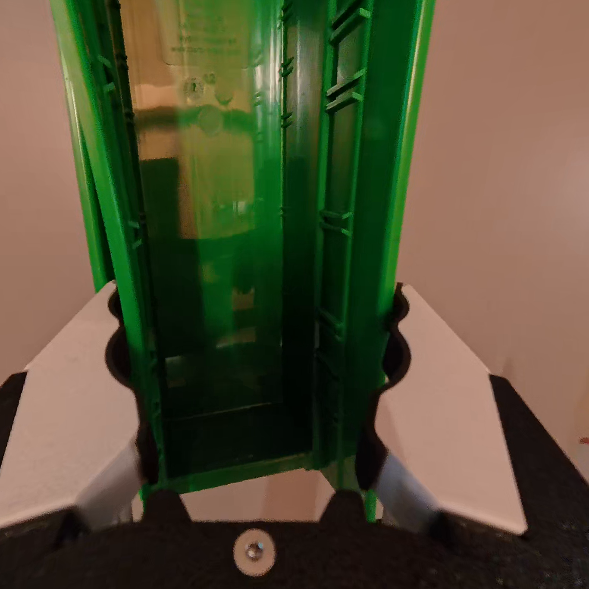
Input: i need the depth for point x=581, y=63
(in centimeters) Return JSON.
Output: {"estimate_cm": 34.2}
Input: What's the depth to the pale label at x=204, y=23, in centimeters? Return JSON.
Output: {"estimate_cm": 16.4}
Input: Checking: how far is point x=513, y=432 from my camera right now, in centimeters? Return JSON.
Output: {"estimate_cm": 7.6}
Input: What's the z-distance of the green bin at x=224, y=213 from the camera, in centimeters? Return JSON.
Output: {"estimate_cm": 18.6}
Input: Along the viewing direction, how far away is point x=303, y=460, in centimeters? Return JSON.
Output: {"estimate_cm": 19.4}
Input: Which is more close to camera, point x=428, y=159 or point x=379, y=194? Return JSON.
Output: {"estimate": "point x=379, y=194"}
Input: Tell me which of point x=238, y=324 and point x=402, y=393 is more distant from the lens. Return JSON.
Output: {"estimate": "point x=238, y=324"}
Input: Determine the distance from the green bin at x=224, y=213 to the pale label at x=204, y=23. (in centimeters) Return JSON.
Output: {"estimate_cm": 8.4}
